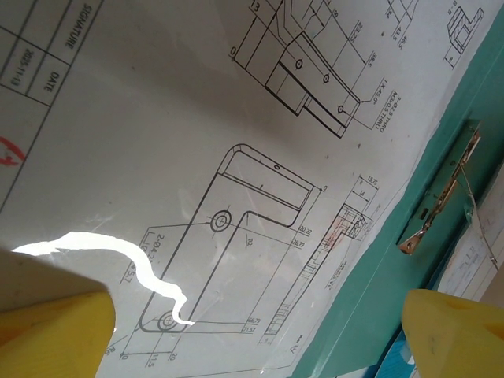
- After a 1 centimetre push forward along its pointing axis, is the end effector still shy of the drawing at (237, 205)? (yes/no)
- yes
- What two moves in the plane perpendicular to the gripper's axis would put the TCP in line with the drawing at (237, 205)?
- left: 0.6 centimetres and up: 2.0 centimetres
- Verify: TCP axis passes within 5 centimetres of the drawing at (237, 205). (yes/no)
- yes
